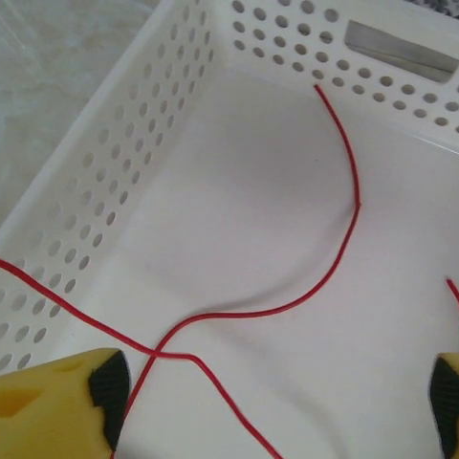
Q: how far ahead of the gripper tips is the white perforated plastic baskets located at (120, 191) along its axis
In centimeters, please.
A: about 14.0 centimeters
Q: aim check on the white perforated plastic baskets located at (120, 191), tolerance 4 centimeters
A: no
